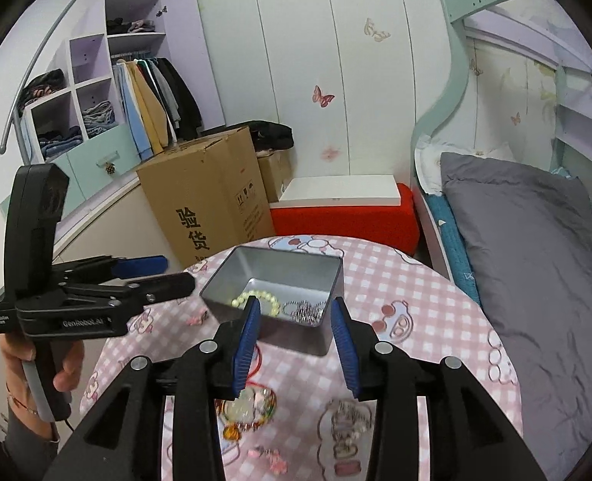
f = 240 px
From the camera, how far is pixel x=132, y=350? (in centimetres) Somewhere near 26 centimetres.
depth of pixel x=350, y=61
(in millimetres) Estimated at 975 millimetres.
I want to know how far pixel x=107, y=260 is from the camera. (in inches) Somewhere near 7 inches.
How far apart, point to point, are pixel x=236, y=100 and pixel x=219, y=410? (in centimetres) Close to 149 centimetres.
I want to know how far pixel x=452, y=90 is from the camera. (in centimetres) 88 centimetres from the camera.
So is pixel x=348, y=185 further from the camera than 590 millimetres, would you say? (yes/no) Yes.
